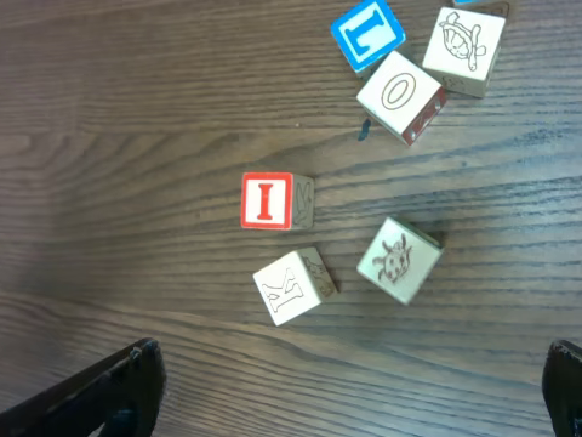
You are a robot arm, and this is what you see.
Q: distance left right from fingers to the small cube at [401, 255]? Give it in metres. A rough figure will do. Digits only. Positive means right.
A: +0.02
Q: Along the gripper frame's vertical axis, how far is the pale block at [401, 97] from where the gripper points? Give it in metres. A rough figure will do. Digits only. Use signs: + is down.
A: -0.05
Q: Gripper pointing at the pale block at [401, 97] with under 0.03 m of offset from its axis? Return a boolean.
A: false
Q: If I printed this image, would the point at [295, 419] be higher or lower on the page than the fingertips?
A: lower
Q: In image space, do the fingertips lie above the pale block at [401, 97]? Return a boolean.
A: false
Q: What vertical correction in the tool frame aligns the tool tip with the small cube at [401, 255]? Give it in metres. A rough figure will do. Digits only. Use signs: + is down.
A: +0.02
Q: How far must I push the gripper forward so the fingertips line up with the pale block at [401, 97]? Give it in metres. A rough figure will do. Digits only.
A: 0.12
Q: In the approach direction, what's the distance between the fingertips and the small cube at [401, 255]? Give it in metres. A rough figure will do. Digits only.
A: 0.09
